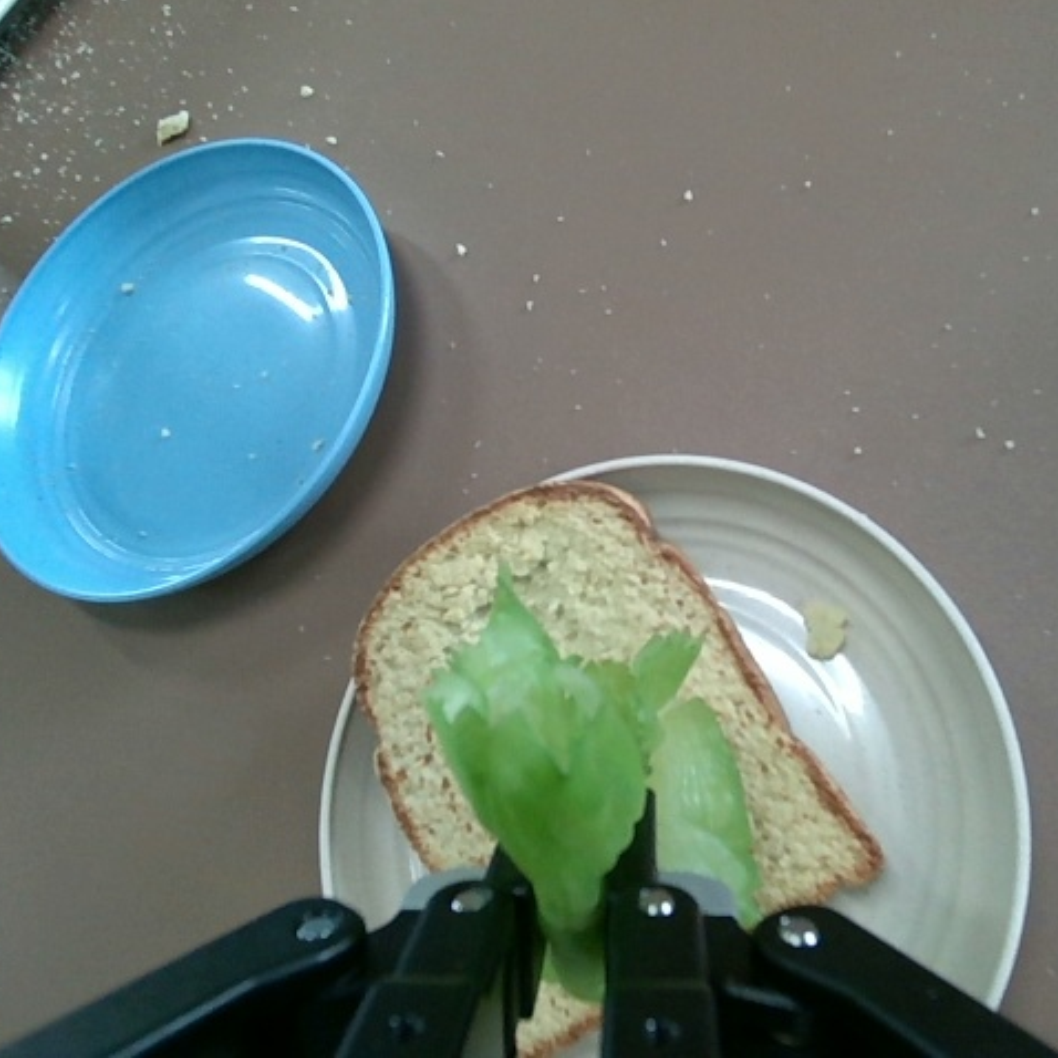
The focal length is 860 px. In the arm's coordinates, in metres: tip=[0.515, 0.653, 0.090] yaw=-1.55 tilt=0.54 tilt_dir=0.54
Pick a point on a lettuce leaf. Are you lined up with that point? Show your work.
Lettuce leaf: at (563, 760)
Going straight down, the gripper lands at: (701, 839)
Error right in the picture ≈ 0.016 m (measured in the arm's xy plane; from this camera angle, the point appears left of the landing spot)
Error up in the picture ≈ 0.011 m
Picture right, in the arm's axes = (cos(yaw), sin(yaw)) = (cos(-1.55), sin(-1.55)) = (0.021, -1.000)
Picture up, in the arm's axes = (-sin(yaw), cos(yaw)) = (1.000, 0.021)
Move = error right · picture right + error up · picture up = 0.016 · (0.021, -1.000) + 0.011 · (1.000, 0.021) = (0.011, -0.016) m
New position = tip + move = (0.515, 0.653) + (0.011, -0.016) = (0.526, 0.637) m
Distance to move = √(0.011² + (-0.016)²) = 0.019 m
Lined up (within 0.02 m)? 0.019 < 0.02, so yes
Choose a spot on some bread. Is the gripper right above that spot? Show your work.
Bread: at (576, 576)
Going straight down, the gripper lands at: (701, 839)
Error right in the picture ≈ -0.025 m
Error up in the picture ≈ 0.073 m
Picture right, in the arm's axes = (cos(yaw), sin(yaw)) = (cos(-1.55), sin(-1.55)) = (0.021, -1.000)
Picture up, in the arm's axes = (-sin(yaw), cos(yaw)) = (1.000, 0.021)
Move = error right · picture right + error up · picture up = -0.025 · (0.021, -1.000) + 0.073 · (1.000, 0.021) = (0.072, 0.027) m
New position = tip + move = (0.515, 0.653) + (0.072, 0.027) = (0.587, 0.680) m
Distance to move = √(0.072² + 0.027²) = 0.077 m
Lined up (within 0.02 m)? 0.077 ≥ 0.02, so no
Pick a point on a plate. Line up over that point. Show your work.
Plate: at (917, 685)
Going straight down, the gripper lands at: (701, 839)
Error right in the picture ≈ 0.066 m
Error up in the picture ≈ 0.039 m
Picture right, in the arm's axes = (cos(yaw), sin(yaw)) = (cos(-1.55), sin(-1.55)) = (0.021, -1.000)
Picture up, in the arm's axes = (-sin(yaw), cos(yaw)) = (1.000, 0.021)
Move = error right · picture right + error up · picture up = 0.066 · (0.021, -1.000) + 0.039 · (1.000, 0.021) = (0.040, -0.065) m
New position = tip + move = (0.515, 0.653) + (0.040, -0.065) = (0.555, 0.588) m
Distance to move = √(0.040² + (-0.065)²) = 0.076 m
Lined up to begin with (within 0.02 m)? 0.076 ≥ 0.02, so no
